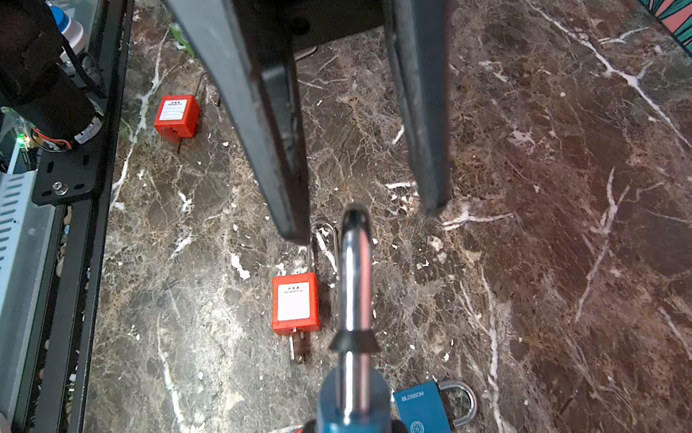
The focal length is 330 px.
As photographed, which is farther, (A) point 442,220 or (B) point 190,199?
(B) point 190,199

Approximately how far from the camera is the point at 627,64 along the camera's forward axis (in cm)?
41.5

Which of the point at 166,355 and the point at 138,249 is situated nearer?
the point at 166,355

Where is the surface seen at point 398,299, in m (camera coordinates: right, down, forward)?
(0.048, 0.072, 0.292)

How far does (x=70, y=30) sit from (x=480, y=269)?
23.91 inches

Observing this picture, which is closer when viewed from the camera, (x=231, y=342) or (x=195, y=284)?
(x=231, y=342)

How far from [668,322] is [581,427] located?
120 mm

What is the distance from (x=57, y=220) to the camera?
0.360m

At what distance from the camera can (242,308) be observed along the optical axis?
29.9cm

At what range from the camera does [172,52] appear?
0.486 metres

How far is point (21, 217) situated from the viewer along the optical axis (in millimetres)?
360

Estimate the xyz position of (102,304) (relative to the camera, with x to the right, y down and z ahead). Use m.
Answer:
(-0.233, 0.079, 0.310)

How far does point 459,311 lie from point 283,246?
17.7 cm

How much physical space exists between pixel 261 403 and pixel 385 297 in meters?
0.134

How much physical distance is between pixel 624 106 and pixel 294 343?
1.441ft

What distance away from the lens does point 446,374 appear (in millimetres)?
259

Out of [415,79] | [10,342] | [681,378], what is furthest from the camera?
[10,342]

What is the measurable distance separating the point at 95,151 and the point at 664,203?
0.612m

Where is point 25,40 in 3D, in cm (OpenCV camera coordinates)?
(-29.0, -14.8, 31.7)

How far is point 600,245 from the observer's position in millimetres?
306

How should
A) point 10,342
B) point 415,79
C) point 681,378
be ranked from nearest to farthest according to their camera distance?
point 415,79 → point 681,378 → point 10,342

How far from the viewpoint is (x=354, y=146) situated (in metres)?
0.382

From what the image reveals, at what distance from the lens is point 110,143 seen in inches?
16.19
